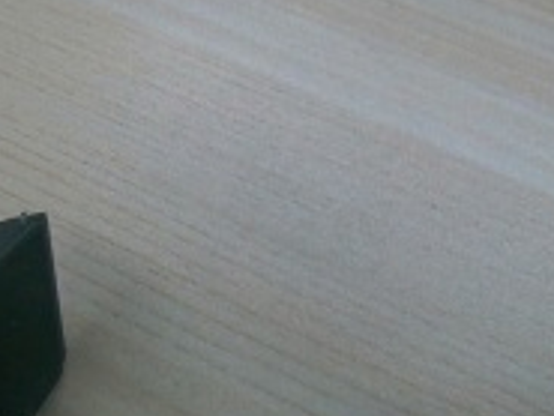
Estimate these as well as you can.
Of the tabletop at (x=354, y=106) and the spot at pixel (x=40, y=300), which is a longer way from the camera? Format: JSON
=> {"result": "tabletop at (x=354, y=106)"}
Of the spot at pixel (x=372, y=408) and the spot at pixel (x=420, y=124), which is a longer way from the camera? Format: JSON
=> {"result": "spot at pixel (x=420, y=124)"}
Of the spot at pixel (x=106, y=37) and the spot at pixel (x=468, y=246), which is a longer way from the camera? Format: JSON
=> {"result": "spot at pixel (x=106, y=37)"}
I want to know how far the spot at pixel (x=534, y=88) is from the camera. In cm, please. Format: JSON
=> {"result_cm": 11.8}
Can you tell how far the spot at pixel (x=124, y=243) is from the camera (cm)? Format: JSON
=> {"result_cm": 10.8}
